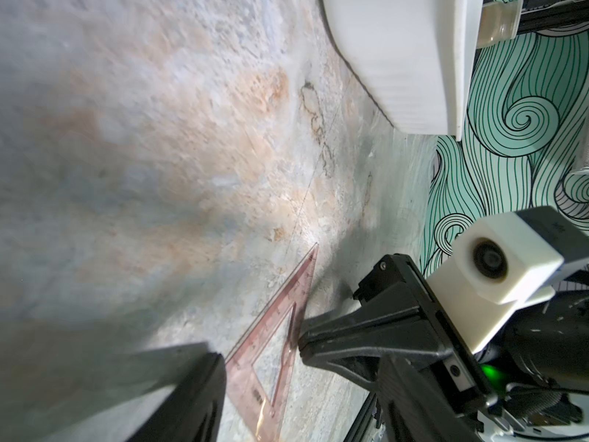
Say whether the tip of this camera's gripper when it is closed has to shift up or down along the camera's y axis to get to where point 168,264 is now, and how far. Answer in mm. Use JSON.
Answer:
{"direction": "up", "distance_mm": 40}

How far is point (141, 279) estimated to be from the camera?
7.1cm

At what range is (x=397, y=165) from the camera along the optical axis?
303mm

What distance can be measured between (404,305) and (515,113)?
749 mm

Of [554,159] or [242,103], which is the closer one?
[242,103]

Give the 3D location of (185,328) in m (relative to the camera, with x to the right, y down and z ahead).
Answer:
(-0.037, 0.034, 0.084)

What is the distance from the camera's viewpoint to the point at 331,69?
0.150m

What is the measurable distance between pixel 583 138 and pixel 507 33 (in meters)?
0.461

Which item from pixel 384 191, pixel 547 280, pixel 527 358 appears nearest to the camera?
pixel 547 280

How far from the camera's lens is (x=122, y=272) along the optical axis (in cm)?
6.7

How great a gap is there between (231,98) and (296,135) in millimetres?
45

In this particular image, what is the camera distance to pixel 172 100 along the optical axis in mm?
73

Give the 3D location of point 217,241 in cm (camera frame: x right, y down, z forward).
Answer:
(-2.8, 0.7, 9.3)

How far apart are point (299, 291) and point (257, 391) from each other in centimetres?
5.2

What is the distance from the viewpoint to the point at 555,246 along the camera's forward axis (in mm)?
118

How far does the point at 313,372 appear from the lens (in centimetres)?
17.5

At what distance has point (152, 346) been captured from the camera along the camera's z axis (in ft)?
0.248

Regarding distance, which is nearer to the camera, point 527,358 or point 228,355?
point 228,355

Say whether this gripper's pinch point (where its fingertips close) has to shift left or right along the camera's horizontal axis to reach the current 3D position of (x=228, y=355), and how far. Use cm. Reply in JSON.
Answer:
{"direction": "left", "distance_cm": 3.0}

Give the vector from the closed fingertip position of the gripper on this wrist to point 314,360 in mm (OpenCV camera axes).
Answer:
(9, 24, 48)

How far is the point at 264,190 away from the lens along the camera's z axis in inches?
4.42

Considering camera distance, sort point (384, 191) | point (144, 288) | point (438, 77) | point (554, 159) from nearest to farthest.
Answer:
1. point (144, 288)
2. point (438, 77)
3. point (384, 191)
4. point (554, 159)

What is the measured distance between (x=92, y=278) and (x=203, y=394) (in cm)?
4.5

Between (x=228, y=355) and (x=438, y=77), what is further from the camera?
(x=438, y=77)

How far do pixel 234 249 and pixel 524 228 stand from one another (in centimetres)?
14.5

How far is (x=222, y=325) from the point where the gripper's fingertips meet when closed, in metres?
0.034

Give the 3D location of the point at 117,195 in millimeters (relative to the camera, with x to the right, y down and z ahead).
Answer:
(-45, -6, 64)
